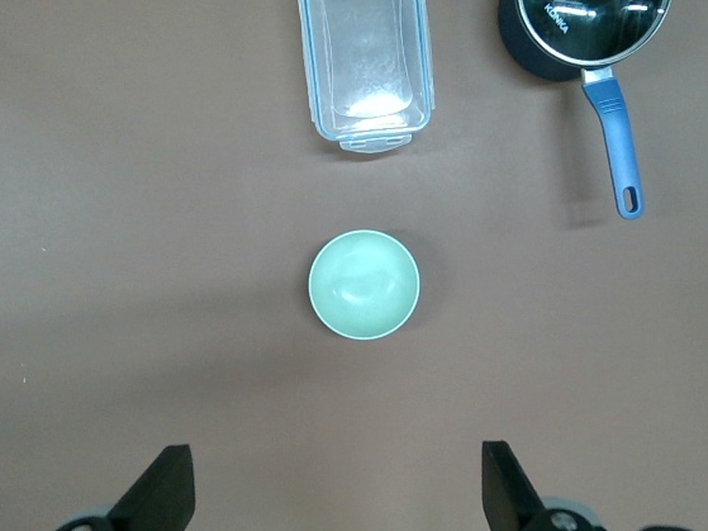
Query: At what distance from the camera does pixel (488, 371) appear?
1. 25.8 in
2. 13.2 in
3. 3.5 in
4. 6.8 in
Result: 1. 25.8 in
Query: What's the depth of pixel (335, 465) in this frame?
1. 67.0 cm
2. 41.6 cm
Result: 1. 67.0 cm
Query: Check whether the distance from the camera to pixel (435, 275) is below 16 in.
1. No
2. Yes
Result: 1. No
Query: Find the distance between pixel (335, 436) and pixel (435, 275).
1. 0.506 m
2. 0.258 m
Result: 2. 0.258 m
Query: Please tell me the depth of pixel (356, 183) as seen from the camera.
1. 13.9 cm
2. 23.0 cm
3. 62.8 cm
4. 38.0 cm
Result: 3. 62.8 cm
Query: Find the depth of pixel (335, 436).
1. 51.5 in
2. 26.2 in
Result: 2. 26.2 in
